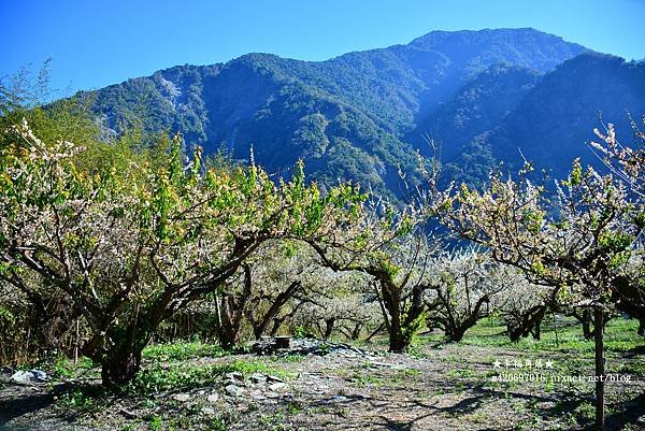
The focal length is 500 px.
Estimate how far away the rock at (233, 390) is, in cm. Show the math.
Endpoints: (224, 387), (243, 393)
True span ~ 33.2 cm
Span in pixels = sqrt((243 - 224)**2 + (393 - 387)**2) = 20 px
Depth = focal length * true span / span in pixels = 500 * 33.2 / 20 = 830.0 cm
